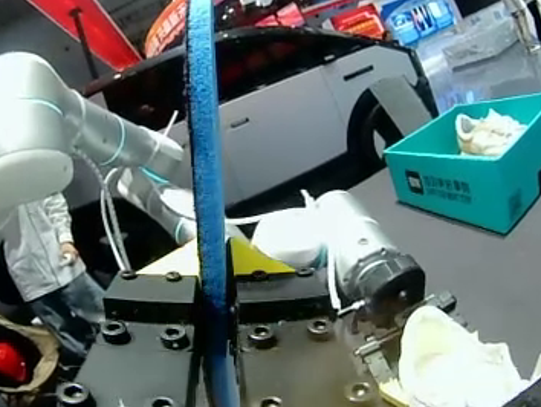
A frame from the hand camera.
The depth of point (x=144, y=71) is two hundred forty-one centimetres.
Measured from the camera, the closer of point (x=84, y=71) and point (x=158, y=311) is point (x=158, y=311).
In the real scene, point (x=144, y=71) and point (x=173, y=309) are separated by two hundred seventy-eight centimetres, point to point.
